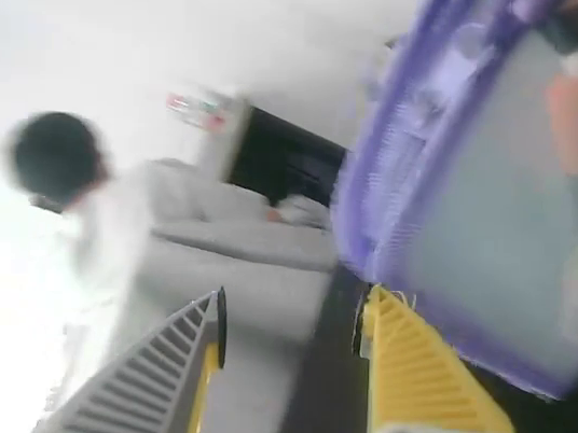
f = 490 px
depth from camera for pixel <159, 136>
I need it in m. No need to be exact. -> about 1.7m
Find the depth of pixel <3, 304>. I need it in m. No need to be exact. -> about 1.8m
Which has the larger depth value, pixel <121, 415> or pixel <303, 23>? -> pixel <303, 23>
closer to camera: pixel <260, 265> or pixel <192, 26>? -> pixel <260, 265>
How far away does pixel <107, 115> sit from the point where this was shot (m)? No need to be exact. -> about 1.6m
